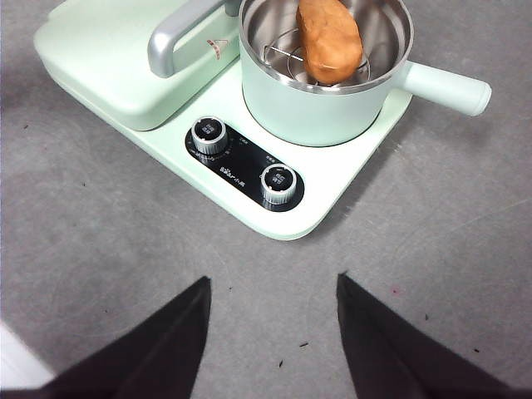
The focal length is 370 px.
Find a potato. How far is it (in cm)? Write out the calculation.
Location: (330, 37)
Opposite edges: (300, 44), (360, 35)
Size in the image = sqrt((360 - 300)**2 + (44 - 35)**2) = 61 px
Actual size ~ 5.4 cm
Depth = focal length * actual size / size in the image = 370 * 5.4 / 61 = 32.8 cm
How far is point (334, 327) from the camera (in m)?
0.361
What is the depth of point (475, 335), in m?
0.364
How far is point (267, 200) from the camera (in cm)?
35.0
